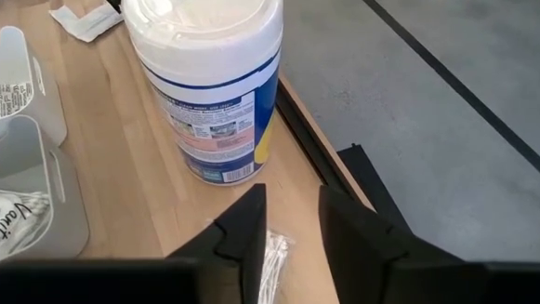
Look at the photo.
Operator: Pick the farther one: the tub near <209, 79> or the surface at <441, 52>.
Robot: the surface at <441, 52>
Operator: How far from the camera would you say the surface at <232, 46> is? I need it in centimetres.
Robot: 17.8 centimetres
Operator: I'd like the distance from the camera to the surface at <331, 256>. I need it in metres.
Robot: 0.092 metres
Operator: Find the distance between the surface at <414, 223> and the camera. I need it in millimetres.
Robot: 1227 millimetres
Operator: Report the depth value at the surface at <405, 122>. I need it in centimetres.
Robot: 145.1 centimetres
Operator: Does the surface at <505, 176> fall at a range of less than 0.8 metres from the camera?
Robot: no
